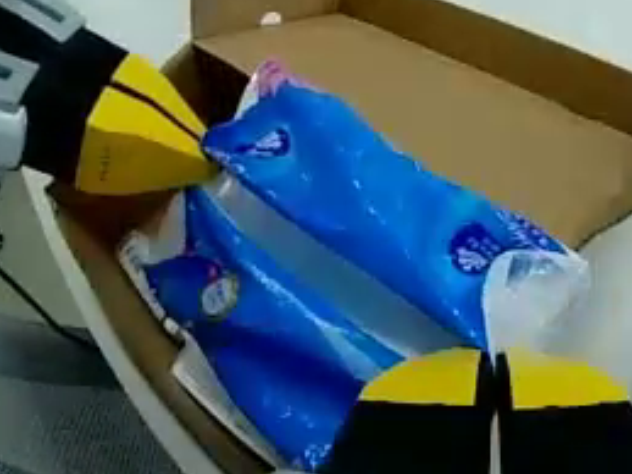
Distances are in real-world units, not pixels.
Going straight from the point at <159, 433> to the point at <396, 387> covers 27 centimetres.
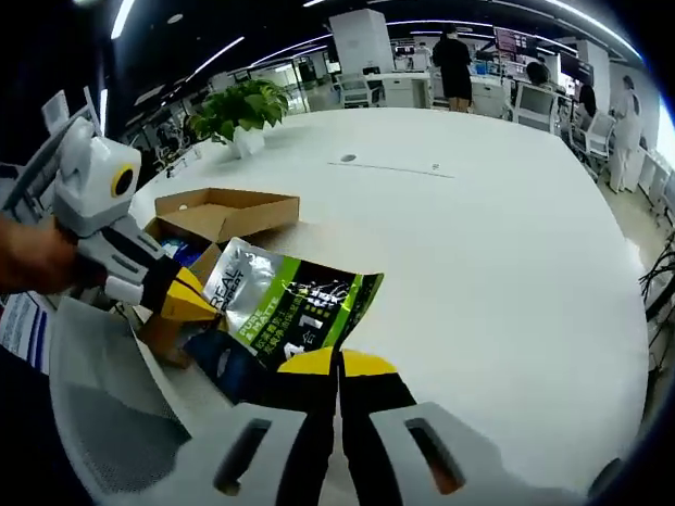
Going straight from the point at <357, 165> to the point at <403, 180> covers 14 centimetres.
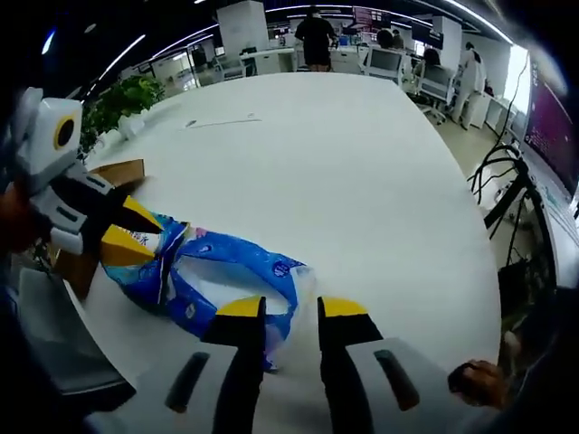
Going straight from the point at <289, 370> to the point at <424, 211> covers 25 centimetres.
